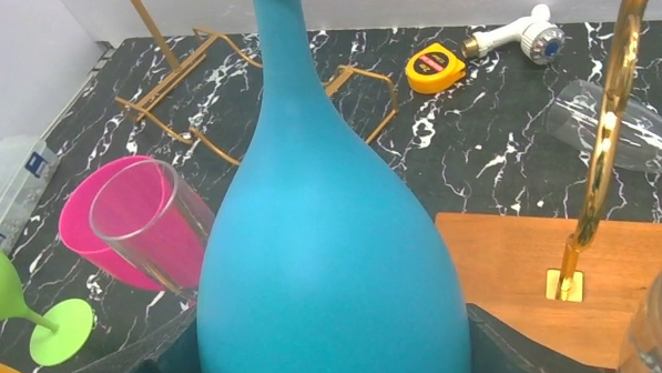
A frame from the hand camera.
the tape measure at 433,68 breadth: 6cm
